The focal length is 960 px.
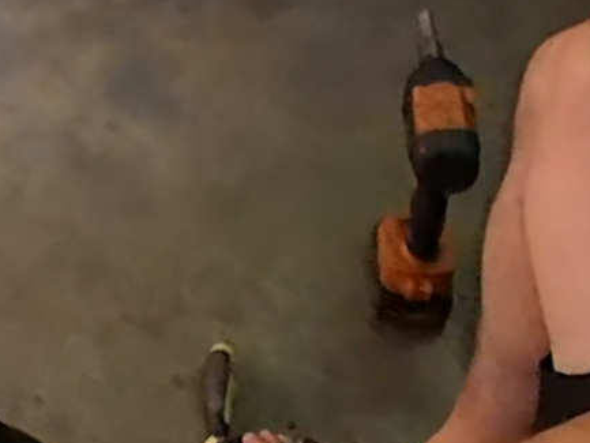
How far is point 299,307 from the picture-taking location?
3.400ft

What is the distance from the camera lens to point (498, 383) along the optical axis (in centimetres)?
65.0

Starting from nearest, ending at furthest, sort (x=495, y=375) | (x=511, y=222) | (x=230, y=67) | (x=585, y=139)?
(x=585, y=139)
(x=511, y=222)
(x=495, y=375)
(x=230, y=67)

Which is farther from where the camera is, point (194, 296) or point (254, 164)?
point (254, 164)

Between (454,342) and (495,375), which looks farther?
(454,342)

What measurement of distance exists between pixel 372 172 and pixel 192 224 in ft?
0.797

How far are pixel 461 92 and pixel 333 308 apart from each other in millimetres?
291

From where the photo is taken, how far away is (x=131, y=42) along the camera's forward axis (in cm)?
138.6

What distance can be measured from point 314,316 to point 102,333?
0.728 ft

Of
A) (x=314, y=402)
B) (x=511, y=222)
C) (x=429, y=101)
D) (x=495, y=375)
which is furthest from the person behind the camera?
(x=314, y=402)

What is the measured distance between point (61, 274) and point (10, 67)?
413 mm

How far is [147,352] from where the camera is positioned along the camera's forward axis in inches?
38.78

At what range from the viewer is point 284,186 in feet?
3.869

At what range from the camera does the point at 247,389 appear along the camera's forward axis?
3.113ft

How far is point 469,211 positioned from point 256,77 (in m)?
0.420

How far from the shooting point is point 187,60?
1305mm

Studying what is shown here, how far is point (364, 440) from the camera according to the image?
0.916 m

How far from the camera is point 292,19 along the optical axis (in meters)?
1.425

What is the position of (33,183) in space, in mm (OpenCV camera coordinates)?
(-313, -45, 1162)

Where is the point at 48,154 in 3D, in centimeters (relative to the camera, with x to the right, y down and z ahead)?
(-30.2, -8.1, 118.8)

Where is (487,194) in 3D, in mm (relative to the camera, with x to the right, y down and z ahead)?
(214, -30, 1063)

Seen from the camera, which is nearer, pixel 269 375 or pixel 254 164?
pixel 269 375

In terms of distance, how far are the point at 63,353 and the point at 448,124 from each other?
0.452 meters
